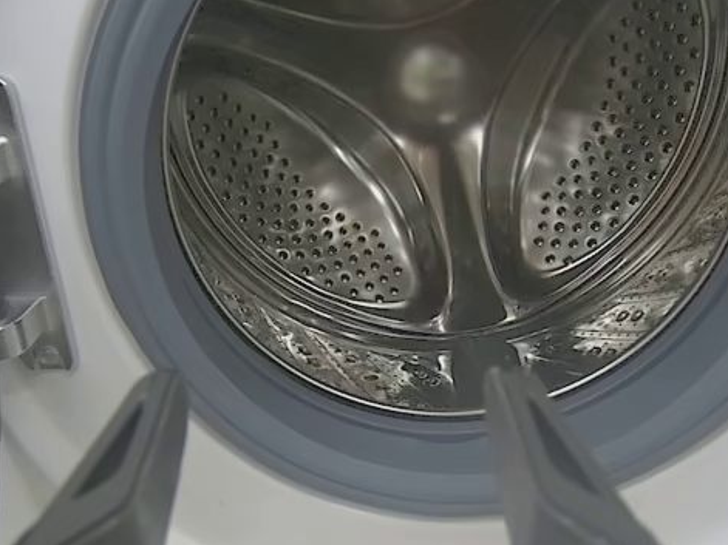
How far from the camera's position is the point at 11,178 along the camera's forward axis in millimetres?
335

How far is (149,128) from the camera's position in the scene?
32.2 centimetres

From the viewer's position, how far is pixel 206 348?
377mm

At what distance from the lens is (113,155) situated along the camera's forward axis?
332 mm

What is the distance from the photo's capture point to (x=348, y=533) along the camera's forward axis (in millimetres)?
410

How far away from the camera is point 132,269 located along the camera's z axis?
1.159 feet

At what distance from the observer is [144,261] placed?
1.154 ft

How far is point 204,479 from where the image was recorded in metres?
0.399
